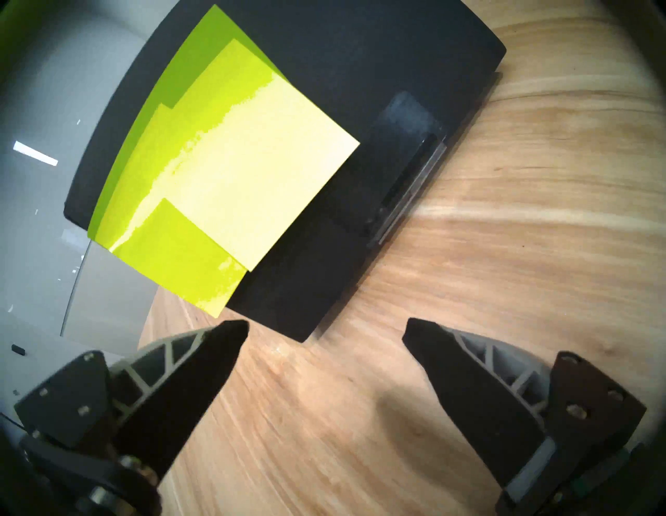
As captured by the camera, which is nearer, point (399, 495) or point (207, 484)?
point (399, 495)

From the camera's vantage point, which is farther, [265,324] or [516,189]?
[265,324]

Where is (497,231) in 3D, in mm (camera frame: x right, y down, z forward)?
(75, -11, 108)

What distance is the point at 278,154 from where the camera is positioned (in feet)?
0.363

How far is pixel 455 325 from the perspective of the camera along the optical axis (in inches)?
4.18

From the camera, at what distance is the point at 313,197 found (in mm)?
125

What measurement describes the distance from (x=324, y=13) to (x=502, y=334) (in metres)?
0.162

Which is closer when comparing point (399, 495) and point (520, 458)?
point (520, 458)

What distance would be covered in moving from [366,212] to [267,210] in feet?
0.168

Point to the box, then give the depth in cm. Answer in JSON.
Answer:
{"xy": [360, 72], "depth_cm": 11.2}

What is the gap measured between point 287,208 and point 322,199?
21 mm

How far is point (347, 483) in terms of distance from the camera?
109mm

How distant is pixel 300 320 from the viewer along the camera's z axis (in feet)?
0.481

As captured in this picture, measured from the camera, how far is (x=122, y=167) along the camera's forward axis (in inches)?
4.12

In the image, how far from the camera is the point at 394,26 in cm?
10.8

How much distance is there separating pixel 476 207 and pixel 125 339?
3033 mm

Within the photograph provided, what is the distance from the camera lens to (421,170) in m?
0.132

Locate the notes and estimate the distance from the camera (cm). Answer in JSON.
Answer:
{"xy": [235, 162], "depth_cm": 11.0}

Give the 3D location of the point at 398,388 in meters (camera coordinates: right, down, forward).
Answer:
(0.032, 0.062, 0.113)
